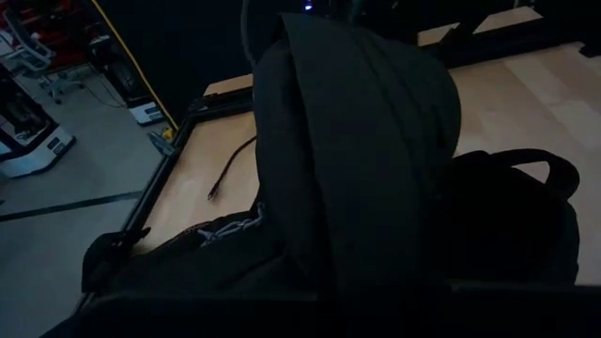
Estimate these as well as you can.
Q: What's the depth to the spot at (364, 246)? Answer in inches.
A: 2.9
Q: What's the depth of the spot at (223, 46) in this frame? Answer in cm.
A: 125.7
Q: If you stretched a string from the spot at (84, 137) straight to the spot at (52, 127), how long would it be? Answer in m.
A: 0.273
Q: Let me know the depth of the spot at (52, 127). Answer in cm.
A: 290.2
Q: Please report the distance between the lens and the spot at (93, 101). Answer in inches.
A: 144.9
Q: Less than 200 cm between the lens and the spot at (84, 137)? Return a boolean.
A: false
